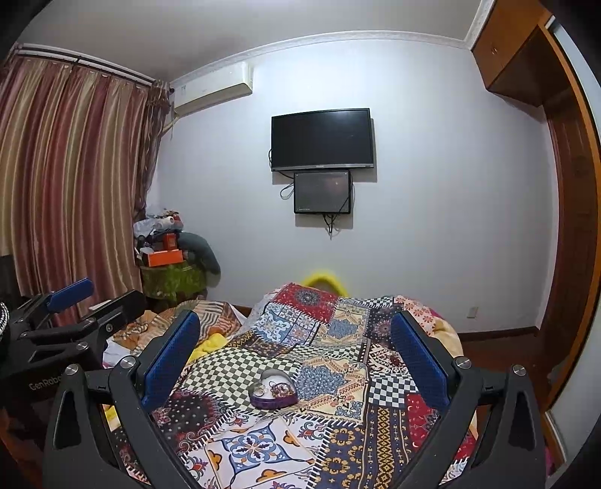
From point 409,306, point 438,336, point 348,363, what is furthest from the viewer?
point 409,306

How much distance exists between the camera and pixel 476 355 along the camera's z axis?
1194 millimetres

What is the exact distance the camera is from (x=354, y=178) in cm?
150.8

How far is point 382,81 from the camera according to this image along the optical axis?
4.306 ft

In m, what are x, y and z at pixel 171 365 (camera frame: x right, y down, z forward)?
(-0.054, 0.051, 0.082)

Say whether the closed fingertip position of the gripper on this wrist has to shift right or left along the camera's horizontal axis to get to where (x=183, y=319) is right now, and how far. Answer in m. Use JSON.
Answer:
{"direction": "left", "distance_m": 0.055}

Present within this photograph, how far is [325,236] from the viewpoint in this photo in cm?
163.5

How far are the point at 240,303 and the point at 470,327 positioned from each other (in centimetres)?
196.4

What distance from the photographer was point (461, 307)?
4.540ft

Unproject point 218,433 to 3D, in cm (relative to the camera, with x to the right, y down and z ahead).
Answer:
(-13.3, 32.8, 30.0)

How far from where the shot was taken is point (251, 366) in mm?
510

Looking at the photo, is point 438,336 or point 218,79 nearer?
point 438,336

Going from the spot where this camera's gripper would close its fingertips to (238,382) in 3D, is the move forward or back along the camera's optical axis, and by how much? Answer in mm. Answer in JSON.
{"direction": "forward", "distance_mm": 328}

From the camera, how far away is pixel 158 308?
5.456ft

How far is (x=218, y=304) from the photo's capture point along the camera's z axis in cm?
124.9

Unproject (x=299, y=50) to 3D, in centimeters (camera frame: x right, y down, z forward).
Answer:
(5.6, -167.9, 144.4)

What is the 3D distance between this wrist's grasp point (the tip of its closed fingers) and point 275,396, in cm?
37.0

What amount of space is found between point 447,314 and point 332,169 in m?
1.378

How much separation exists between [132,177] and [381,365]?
7.493 feet

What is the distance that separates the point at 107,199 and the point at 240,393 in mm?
1895

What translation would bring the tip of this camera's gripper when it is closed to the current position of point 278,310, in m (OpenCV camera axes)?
(-0.054, 0.192, 0.715)

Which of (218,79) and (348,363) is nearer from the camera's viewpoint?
(348,363)

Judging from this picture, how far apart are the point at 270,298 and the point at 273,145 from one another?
1146 millimetres

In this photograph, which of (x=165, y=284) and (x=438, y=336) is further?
(x=165, y=284)

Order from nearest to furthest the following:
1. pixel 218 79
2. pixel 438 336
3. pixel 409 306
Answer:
pixel 438 336 → pixel 409 306 → pixel 218 79

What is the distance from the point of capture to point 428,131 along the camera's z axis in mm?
1286

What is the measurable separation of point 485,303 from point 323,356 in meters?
1.612
